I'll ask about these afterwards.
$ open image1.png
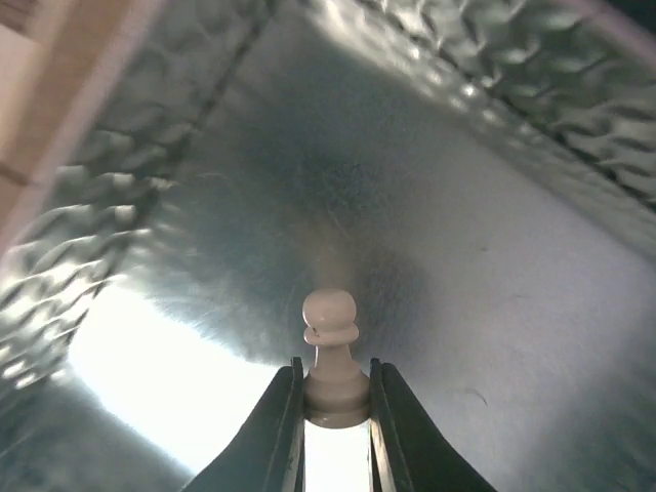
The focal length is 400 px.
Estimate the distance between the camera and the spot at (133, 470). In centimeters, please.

approx. 12.5 centimetres

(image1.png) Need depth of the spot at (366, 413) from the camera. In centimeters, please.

approx. 8.5 centimetres

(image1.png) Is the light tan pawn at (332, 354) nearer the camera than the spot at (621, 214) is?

yes

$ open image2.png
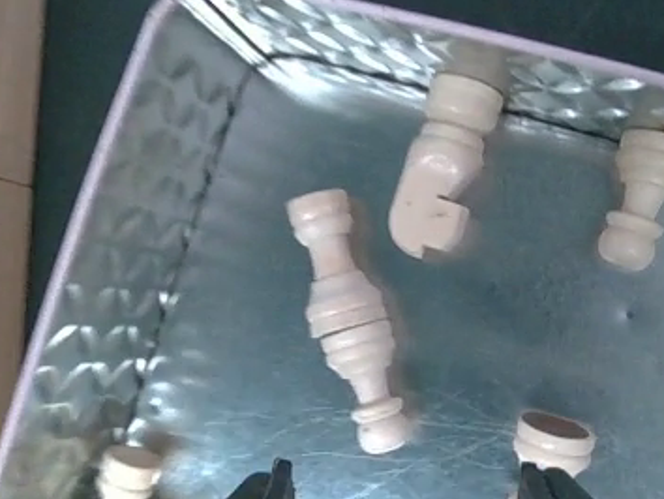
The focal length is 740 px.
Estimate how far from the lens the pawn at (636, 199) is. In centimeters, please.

approx. 14.4 centimetres

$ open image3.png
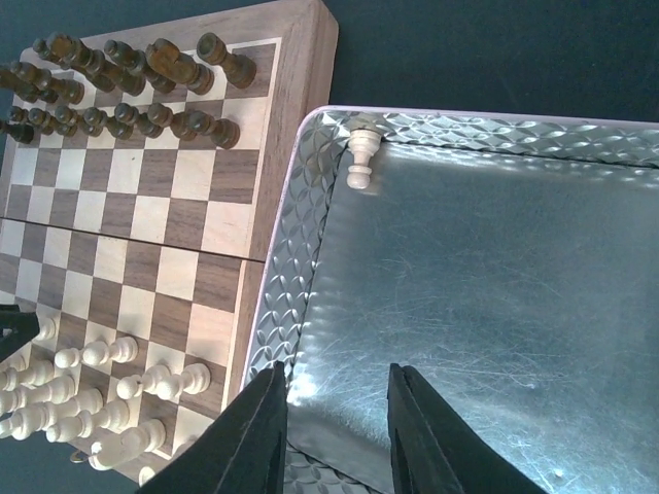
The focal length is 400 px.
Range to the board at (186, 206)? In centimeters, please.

approx. 23.5 centimetres

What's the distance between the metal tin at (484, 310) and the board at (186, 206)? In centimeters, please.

approx. 17.0 centimetres

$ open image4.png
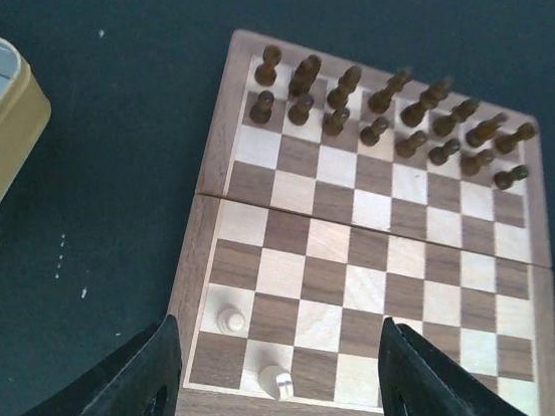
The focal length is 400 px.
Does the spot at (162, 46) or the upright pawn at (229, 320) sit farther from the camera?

the spot at (162, 46)

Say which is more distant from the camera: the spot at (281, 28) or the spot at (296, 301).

the spot at (281, 28)

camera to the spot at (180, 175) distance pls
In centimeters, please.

approx. 29.4 centimetres

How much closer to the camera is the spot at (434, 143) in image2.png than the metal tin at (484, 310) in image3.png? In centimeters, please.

2.7 centimetres

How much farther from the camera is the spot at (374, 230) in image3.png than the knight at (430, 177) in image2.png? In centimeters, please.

5.4 centimetres

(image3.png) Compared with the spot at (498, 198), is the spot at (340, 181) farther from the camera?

yes

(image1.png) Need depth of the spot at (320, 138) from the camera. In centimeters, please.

approx. 11.4 centimetres

